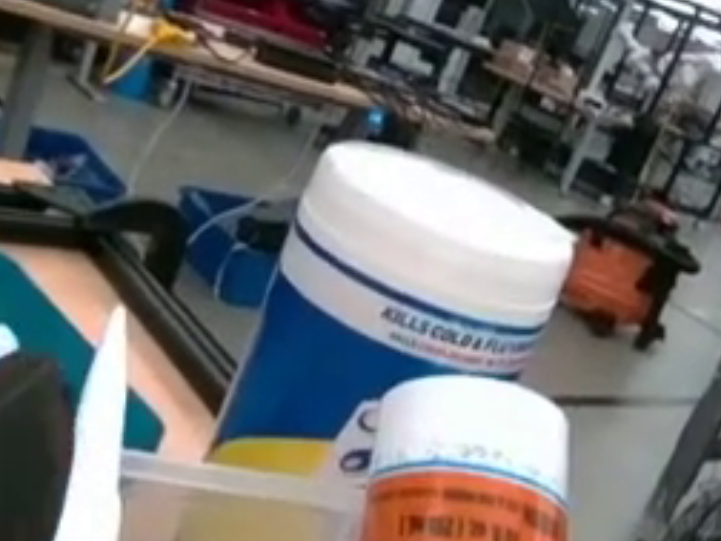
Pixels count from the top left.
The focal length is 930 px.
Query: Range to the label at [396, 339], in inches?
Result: Looks like 13.0 in.
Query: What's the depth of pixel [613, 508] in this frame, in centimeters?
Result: It's 256.4 cm away.
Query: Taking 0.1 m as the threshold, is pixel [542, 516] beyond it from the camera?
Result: yes
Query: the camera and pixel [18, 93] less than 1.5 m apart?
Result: no
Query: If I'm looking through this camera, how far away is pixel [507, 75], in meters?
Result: I'd say 5.227 m.
